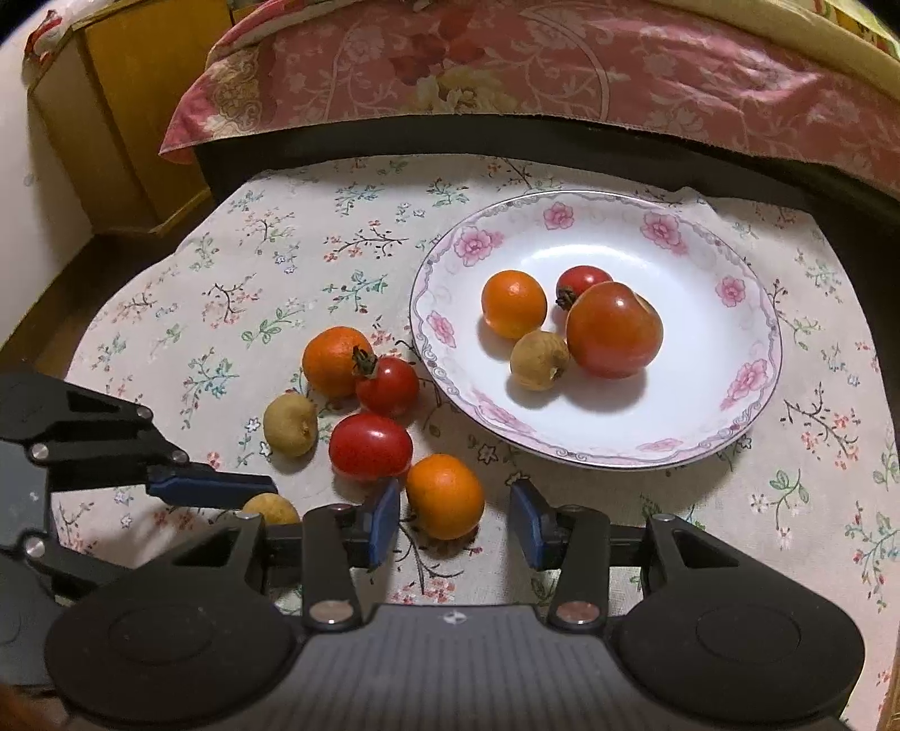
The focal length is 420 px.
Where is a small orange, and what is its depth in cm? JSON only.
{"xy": [445, 496], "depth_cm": 14.1}
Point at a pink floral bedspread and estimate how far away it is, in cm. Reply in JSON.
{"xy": [563, 68], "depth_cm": 23.4}
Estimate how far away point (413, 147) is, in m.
0.332
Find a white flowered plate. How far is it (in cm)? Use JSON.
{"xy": [732, 394], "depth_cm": 15.5}
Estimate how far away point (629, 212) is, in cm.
22.4
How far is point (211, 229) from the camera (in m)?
0.328
